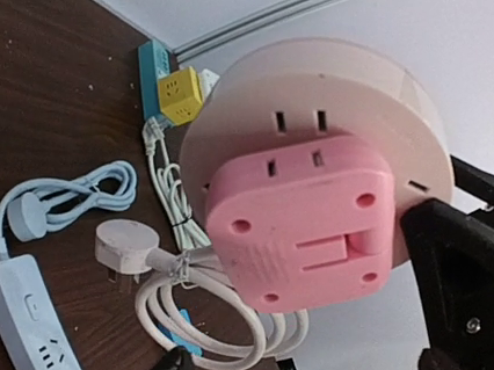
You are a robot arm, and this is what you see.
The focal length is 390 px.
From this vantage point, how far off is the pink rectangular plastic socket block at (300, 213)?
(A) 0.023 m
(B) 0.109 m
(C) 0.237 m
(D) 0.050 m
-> B
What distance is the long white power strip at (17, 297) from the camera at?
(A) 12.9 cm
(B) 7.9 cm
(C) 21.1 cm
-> C
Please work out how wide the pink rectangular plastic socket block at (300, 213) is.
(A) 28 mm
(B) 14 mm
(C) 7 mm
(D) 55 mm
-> D
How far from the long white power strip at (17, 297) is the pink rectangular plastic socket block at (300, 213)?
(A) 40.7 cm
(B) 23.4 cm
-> B
